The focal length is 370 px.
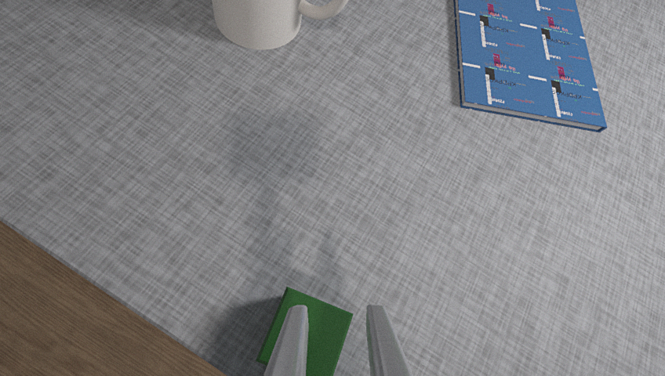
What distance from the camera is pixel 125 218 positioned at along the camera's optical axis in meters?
0.234

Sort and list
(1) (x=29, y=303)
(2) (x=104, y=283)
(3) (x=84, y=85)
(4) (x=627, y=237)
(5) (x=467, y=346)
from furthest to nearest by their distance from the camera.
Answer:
(1) (x=29, y=303)
(4) (x=627, y=237)
(3) (x=84, y=85)
(5) (x=467, y=346)
(2) (x=104, y=283)

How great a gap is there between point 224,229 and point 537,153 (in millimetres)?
255

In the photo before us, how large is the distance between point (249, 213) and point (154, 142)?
83 mm

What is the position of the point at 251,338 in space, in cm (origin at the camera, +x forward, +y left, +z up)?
(21.9, 4.8, -8.8)

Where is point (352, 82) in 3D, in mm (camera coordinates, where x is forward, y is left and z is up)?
(305, -16, 86)

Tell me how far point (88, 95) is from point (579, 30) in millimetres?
436

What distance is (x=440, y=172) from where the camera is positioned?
0.286 meters

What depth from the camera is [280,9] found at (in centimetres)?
27.3

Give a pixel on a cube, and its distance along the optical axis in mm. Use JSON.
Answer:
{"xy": [321, 332], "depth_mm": 191}

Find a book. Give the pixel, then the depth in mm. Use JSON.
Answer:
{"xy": [526, 62], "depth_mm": 336}

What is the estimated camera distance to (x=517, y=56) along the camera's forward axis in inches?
13.27

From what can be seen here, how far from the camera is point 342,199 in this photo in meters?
0.263

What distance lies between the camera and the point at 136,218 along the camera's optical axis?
235mm

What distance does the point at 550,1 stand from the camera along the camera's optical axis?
0.376 meters

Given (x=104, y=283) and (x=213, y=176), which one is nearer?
(x=104, y=283)

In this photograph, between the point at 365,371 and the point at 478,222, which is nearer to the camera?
the point at 365,371

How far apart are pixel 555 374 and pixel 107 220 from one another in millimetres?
300

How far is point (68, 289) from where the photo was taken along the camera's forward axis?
0.927 metres
